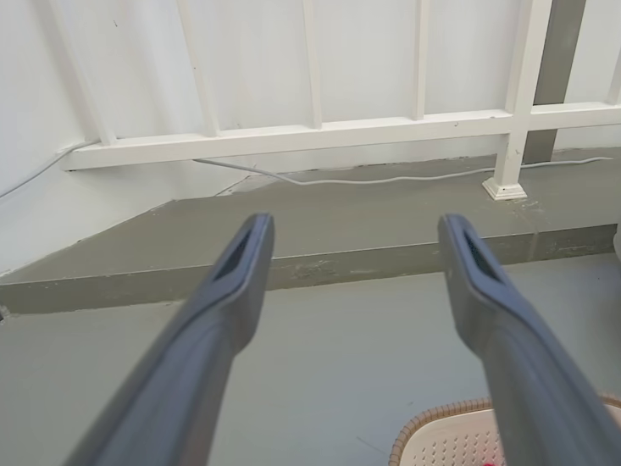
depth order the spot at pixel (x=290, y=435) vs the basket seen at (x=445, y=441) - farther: spot at pixel (x=290, y=435)
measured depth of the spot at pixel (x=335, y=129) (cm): 75
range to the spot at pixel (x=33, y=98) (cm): 68
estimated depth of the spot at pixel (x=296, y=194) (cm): 93
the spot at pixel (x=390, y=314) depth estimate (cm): 72
